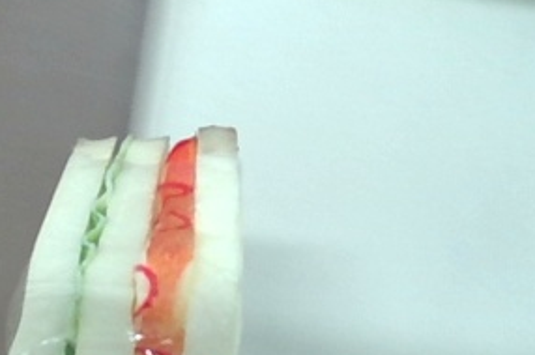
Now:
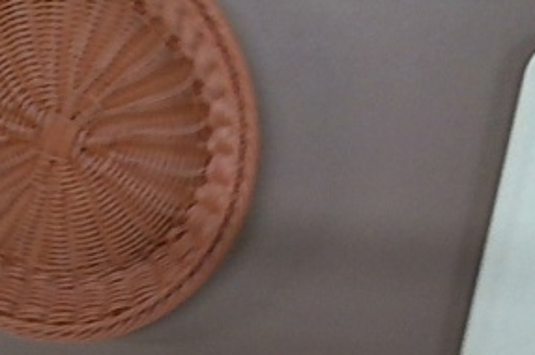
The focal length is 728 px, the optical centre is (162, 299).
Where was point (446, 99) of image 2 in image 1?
[67, 25]
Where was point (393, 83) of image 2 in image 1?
out of view
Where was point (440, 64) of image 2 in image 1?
out of view
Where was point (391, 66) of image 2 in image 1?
out of view
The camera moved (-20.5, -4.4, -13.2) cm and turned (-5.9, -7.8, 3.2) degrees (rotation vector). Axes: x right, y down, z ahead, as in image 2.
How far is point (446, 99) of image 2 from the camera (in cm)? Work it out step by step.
In image 1: (67, 25)
Lens distortion: small
With the camera's turn undone = (67, 25) rotated by (5.9, 7.8, -3.2) degrees = (147, -58)
Disparity in x = 147 - 446 = -299 px
Pixels from centre = 147 - 162 = -15 px
Depth = (focal length * move right - pixels from centre * move ahead) / disparity = (728 * (-20.5) - (-15) * (-13.2)) / (-299) = (-14924 - 198) / (-299) = -15122 / (-299) = 50.6 cm
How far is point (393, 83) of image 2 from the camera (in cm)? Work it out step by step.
In image 1: out of view, so can't triangulate
Estimated depth ≈ 50.3 cm
